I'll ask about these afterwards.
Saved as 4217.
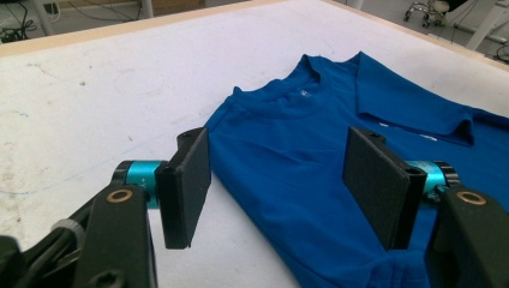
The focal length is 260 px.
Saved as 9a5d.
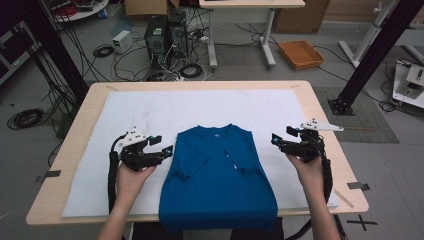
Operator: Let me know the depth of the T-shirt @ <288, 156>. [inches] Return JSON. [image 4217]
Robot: {"answer_in": 8.6}
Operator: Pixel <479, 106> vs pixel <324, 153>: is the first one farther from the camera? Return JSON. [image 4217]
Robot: {"answer": true}
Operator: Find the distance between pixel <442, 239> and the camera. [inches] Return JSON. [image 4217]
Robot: {"answer_in": 2.7}
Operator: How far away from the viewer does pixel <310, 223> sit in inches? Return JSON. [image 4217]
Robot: {"answer_in": 6.8}
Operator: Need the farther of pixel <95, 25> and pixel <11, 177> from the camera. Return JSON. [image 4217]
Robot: {"answer": "pixel <95, 25>"}
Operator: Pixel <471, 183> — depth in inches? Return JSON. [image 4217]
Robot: {"answer_in": 8.7}
